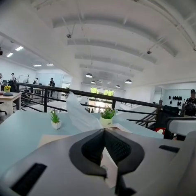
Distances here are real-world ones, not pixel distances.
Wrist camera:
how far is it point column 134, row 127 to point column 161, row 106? About 1.21 m
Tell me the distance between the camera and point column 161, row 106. About 1.01 m
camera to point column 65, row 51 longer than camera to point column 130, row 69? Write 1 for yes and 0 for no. 0
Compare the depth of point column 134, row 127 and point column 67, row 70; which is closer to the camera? Point column 134, row 127
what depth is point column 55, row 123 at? About 0.34 m
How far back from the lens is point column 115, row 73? About 5.98 m
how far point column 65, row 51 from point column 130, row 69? About 5.36 m
